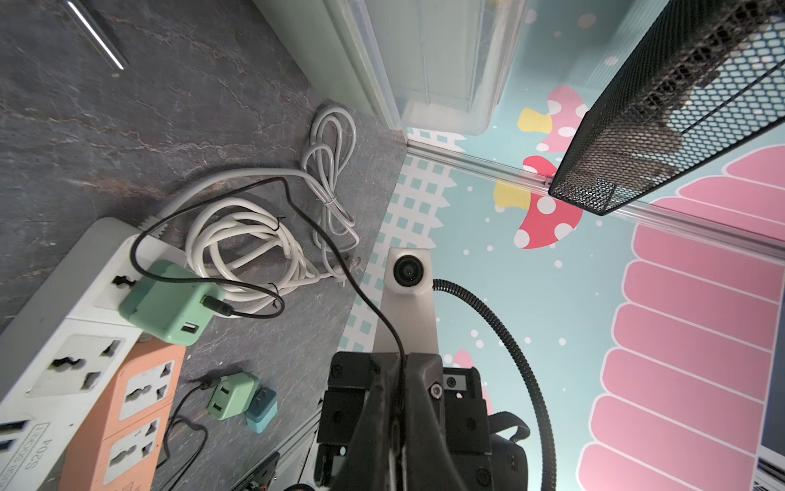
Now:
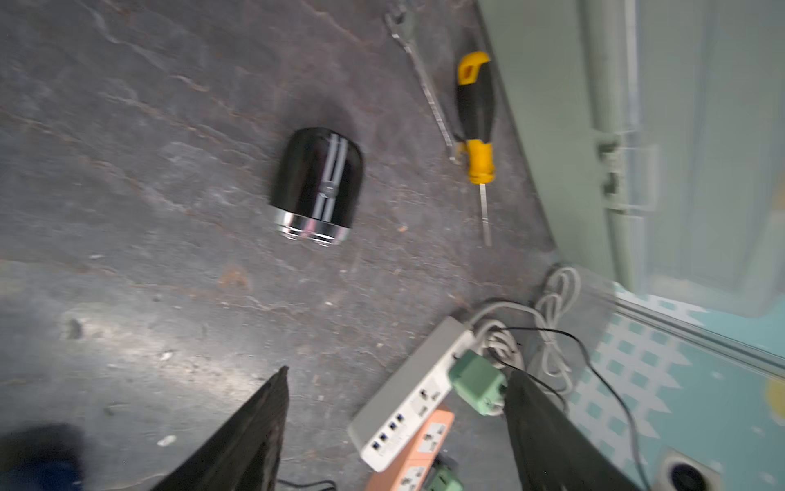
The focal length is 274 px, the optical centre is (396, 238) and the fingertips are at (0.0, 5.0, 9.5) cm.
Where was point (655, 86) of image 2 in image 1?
out of view
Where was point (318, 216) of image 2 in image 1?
out of view
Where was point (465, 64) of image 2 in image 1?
out of view
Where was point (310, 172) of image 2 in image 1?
out of view
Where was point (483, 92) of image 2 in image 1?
out of view
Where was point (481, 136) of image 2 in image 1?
out of view
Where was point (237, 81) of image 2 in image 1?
out of view
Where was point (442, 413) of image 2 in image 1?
[150, 356]
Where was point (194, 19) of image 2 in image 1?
out of view
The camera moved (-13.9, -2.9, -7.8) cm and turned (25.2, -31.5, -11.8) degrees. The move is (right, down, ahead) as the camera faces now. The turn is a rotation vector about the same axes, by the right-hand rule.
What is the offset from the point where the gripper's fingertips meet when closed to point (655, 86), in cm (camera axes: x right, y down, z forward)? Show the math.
In image 1: out of view, so can't triangulate
Estimated depth ≈ 19.5 cm
Right of the camera ≈ 18.5 cm
Down from the camera ≈ -10.1 cm
From the fingertips = (right, down, depth) - fingertips = (18.5, -10.1, 19.5) - (0.0, 5.0, 9.5) = (18.5, -15.1, 10.0) cm
Would the fingertips close on that exact spot? no
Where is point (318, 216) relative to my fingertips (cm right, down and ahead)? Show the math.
In image 1: out of view, so can't triangulate
Estimated depth ≈ 17.4 cm
Right of the camera = (x - centre x) * depth / focal length = (318 - 396) * 17.4 / 274 = -5.0 cm
Down from the camera = (y - centre y) * depth / focal length = (216 - 238) * 17.4 / 274 = -1.4 cm
From the fingertips = (right, down, depth) - fingertips = (-5.0, -1.4, 17.4) - (0.0, 5.0, 9.5) = (-5.0, -6.4, 7.9) cm
Would the fingertips close on that exact spot? no
